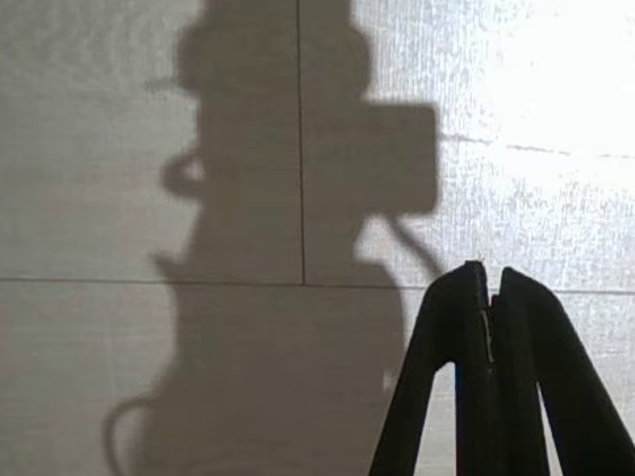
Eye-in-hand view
Estimate how far from the lens the spot at pixel column 613, row 63 is.
approximately 451 millimeters
distance camera the spot at pixel column 381, row 0
approximately 462 millimeters
What's the depth to the spot at pixel column 413, row 197?
approximately 480 millimeters
Need depth of the spot at pixel column 614, row 237 from the camera.
approximately 469 millimeters
